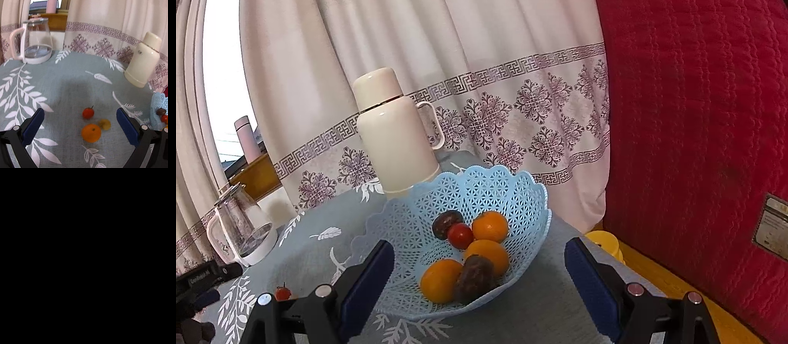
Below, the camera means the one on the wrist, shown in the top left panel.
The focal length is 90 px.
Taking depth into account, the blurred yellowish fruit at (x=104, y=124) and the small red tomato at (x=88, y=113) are 4.5 cm apart.
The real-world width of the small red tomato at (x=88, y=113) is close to 3.0 cm.
